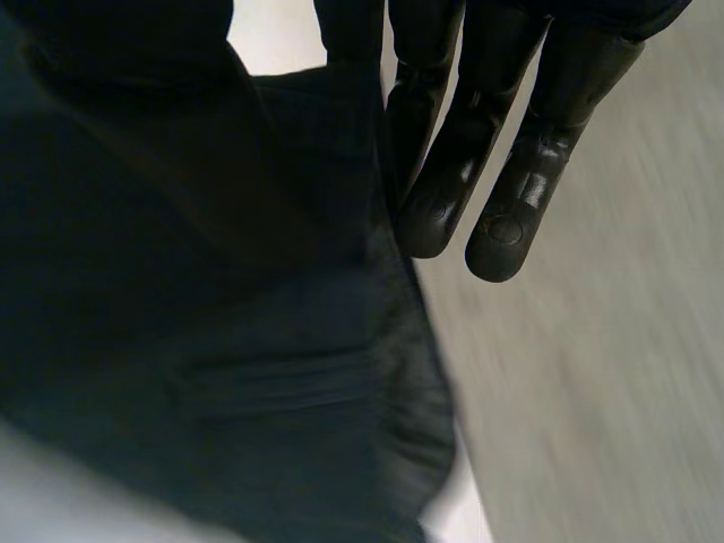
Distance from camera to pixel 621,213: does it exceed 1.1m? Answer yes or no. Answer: no
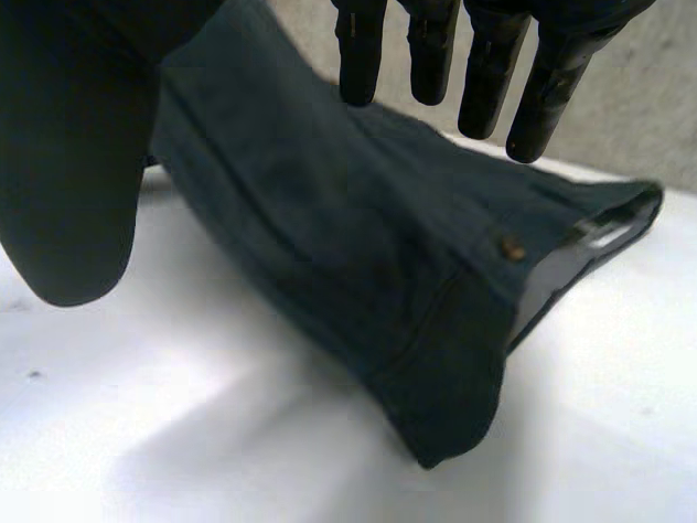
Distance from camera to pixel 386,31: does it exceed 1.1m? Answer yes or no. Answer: no
